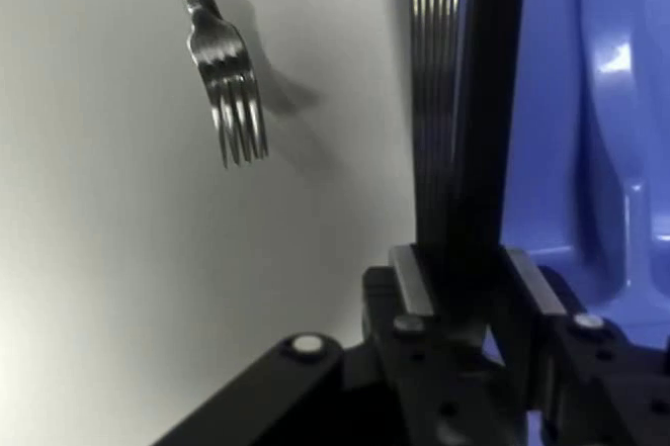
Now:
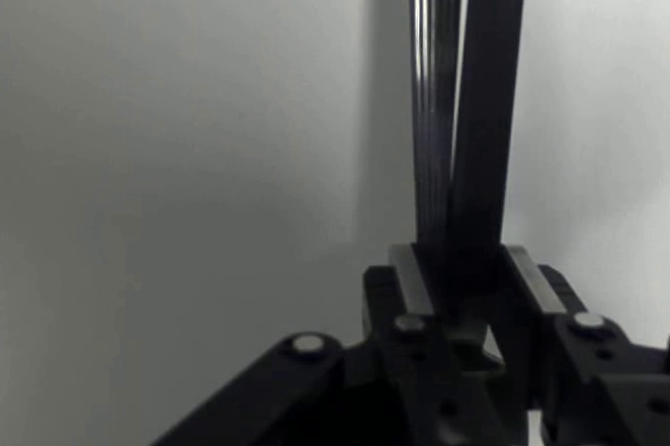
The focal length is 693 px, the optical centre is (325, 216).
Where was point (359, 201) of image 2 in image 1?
out of view
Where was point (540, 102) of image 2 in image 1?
out of view
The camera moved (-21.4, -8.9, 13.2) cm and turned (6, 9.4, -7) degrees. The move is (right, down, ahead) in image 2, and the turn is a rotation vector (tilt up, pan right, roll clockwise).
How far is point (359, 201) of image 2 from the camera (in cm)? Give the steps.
Same point in image 1: out of view, so can't triangulate
Depth ≈ 18.6 cm
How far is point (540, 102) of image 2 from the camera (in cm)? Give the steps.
Same point in image 1: out of view, so can't triangulate
Depth ≈ 17.6 cm
